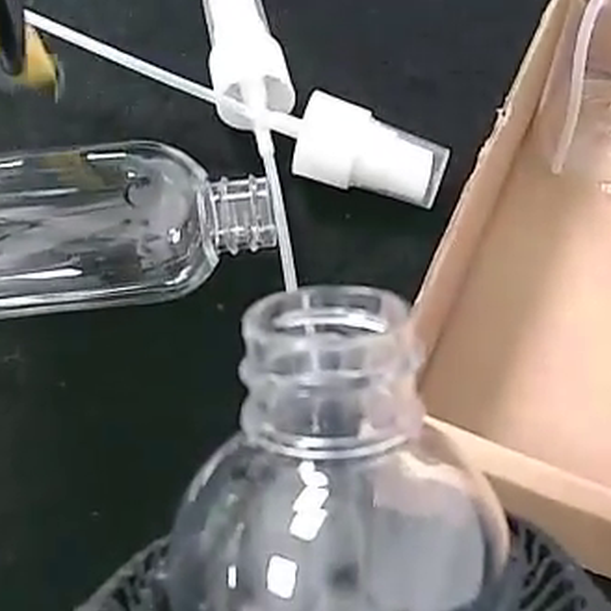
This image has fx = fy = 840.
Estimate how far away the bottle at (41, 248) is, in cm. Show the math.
Actual span ≈ 4.0 cm
Edges: (32, 153), (47, 310)
Apparent span = sqrt((47 - 32)^2 + (310 - 153)^2) = 158 px
Depth = focal length * actual span / apparent span = 840 * 4.0 / 158 = 21.3 cm
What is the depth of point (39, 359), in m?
0.233
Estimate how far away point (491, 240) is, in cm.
24.1
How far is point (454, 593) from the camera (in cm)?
10.5
